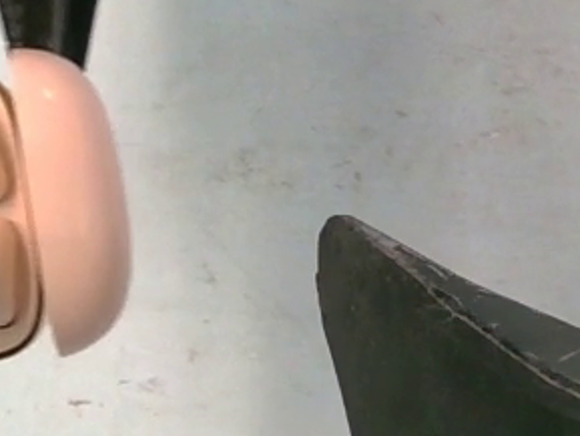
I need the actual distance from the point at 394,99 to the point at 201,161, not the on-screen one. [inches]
2.7
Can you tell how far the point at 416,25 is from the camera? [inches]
12.2
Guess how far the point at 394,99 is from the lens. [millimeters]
307
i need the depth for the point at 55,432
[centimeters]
28.9
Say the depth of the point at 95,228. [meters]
0.135
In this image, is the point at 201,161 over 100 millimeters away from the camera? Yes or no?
yes
